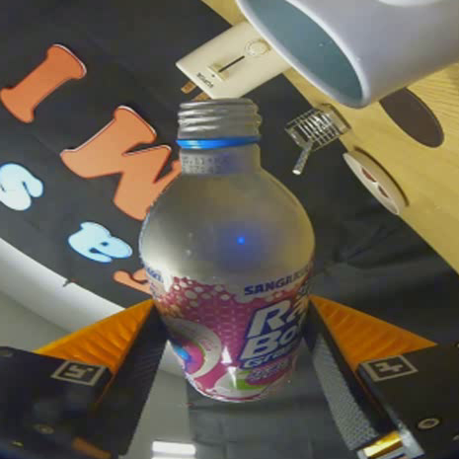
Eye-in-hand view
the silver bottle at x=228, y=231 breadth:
60 mm
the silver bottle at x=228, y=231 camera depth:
97 mm
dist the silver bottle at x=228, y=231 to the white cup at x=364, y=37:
85 mm
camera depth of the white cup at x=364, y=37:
87 mm
